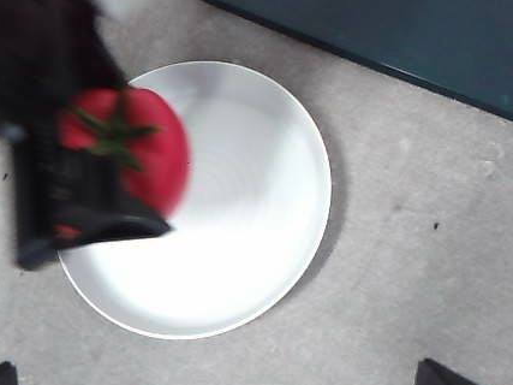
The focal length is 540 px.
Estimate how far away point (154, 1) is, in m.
0.407
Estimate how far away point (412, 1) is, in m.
0.354
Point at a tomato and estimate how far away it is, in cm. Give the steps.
Pixel: (130, 123)
Opposite edges: (77, 95), (186, 174)
Apparent span = √((186 - 77)² + (174 - 95)²) = 135 px
True span ≈ 5.8 cm
Distance from the camera = focal length · true span / apparent span = 540 · 5.8 / 135 = 23.2 cm
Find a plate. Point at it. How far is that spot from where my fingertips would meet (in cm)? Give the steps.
Where the fingertips would meet: pixel (220, 377), depth ≈ 12.3 cm
Plate: pixel (248, 221), depth ≈ 34.6 cm
Ahead = object depth - fingertip depth = 34.6 - 12.3 = 22.3 cm
Right of the fingertips ≈ 1.9 cm
Down from the fingertips ≈ -4.6 cm
Distance = √(ahead² + right² + down²) = √(22.3² + 1.9² + (-4.6)²) = 22.8 cm
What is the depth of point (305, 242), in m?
0.328
